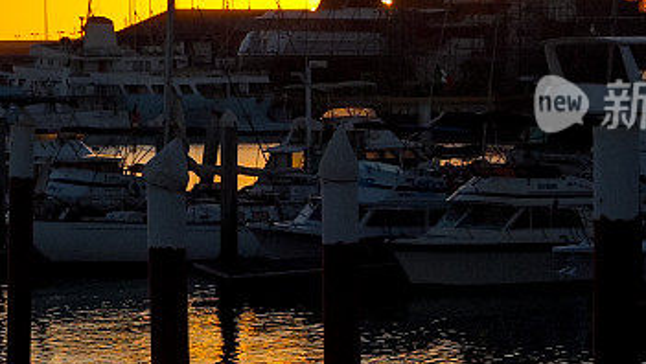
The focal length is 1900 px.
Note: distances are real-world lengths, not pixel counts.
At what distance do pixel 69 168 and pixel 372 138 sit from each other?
26.9 ft

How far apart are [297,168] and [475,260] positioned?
480 inches

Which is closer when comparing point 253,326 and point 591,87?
point 253,326

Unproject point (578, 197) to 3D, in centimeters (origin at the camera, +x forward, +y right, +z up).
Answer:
(3837, 510, -31)

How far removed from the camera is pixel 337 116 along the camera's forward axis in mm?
62550

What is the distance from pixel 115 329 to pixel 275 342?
3194 mm

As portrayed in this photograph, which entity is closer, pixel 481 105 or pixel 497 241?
pixel 497 241

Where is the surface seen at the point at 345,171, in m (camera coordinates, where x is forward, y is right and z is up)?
(14.03, 0.16, 0.07)

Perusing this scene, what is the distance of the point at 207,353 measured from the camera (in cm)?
3259

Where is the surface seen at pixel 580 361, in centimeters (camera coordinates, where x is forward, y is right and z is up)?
(3156, 421, -293)

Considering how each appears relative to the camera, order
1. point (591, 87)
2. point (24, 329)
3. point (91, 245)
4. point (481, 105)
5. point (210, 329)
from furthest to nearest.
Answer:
point (481, 105) → point (591, 87) → point (91, 245) → point (210, 329) → point (24, 329)

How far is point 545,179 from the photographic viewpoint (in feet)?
126

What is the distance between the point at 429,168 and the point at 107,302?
11.3 meters

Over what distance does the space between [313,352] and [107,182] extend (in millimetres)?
16579

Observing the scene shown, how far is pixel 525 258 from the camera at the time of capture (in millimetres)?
38542

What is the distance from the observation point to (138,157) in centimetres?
6557

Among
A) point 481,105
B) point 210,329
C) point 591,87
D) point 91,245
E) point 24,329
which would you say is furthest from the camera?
point 481,105

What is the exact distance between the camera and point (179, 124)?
45.6 metres

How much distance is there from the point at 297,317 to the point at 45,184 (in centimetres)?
1503

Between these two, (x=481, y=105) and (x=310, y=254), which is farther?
(x=481, y=105)

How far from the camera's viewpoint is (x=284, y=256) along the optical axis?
41.2m

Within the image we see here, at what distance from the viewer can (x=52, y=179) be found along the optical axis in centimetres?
4982

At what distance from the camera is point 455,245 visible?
125 ft
